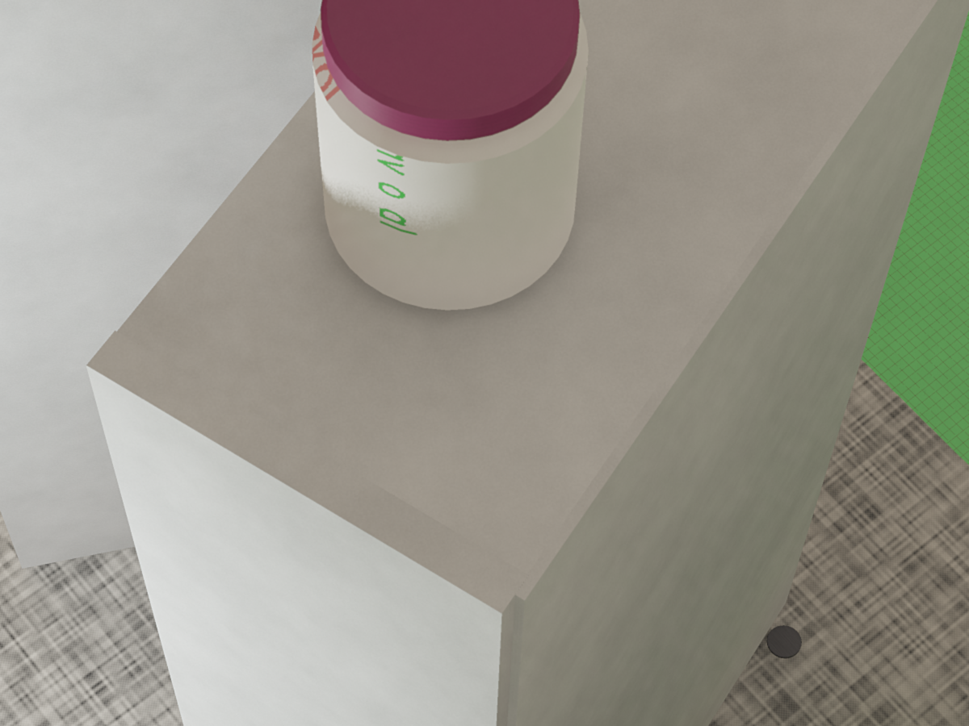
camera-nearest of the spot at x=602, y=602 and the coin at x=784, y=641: The spot at x=602, y=602.
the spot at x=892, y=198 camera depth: 101.8cm.
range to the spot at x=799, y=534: 134.2cm.
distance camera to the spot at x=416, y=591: 78.6cm.
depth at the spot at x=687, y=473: 91.1cm.
